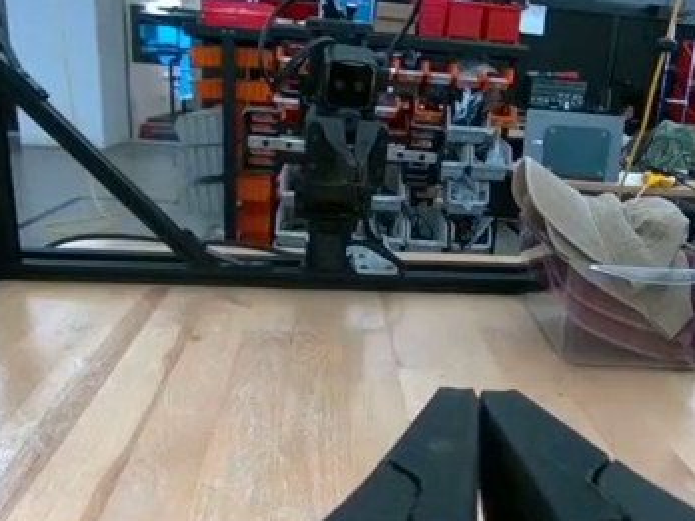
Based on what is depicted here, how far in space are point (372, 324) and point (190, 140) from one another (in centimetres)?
240.1

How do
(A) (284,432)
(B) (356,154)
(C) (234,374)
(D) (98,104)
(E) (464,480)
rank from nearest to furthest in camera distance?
(E) (464,480) → (A) (284,432) → (C) (234,374) → (B) (356,154) → (D) (98,104)

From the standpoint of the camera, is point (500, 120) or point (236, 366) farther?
point (500, 120)

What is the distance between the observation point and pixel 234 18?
105.02 inches

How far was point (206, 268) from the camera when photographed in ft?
2.449

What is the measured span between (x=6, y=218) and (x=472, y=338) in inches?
19.67

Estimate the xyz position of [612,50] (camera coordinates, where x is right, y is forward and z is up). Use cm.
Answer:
(157.1, 376.3, 124.0)

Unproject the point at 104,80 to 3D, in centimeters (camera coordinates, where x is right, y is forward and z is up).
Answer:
(-152.1, 436.0, 113.3)

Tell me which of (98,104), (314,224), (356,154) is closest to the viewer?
(356,154)

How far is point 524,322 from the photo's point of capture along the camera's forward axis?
26.62 inches

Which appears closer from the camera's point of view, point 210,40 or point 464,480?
point 464,480

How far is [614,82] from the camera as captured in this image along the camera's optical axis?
3810 mm

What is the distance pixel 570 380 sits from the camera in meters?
0.541

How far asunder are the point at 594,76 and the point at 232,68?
2.238 meters

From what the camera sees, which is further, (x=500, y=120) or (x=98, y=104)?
(x=98, y=104)

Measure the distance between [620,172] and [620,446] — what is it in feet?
6.932

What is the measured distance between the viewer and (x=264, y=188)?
281.9cm

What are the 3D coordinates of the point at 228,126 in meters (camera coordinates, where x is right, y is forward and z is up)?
(-0.474, 2.752, 0.542)

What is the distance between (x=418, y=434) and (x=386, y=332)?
55.0cm

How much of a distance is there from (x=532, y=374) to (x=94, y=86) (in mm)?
4368

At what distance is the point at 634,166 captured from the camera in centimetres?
262.1

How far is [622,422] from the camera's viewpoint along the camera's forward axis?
0.473 m

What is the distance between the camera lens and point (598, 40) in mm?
3777
